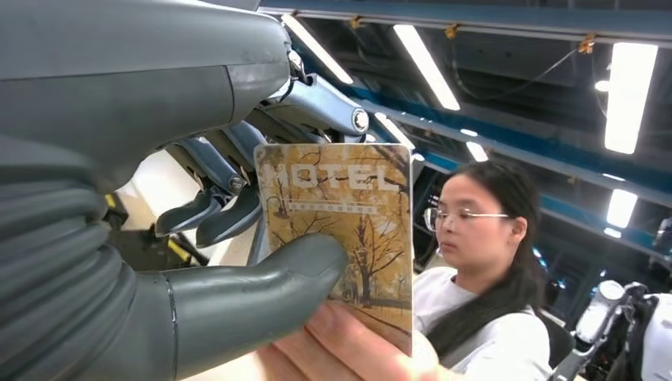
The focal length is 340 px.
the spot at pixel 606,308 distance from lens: 148.6 centimeters
